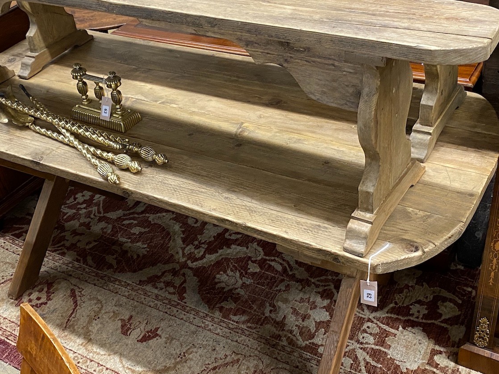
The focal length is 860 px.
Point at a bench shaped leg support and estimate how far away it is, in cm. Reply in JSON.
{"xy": [382, 150], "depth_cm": 182.9}
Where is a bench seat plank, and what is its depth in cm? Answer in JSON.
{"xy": [222, 3], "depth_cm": 182.5}
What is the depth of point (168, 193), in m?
2.094
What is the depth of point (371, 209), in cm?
187.1
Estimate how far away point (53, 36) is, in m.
2.730
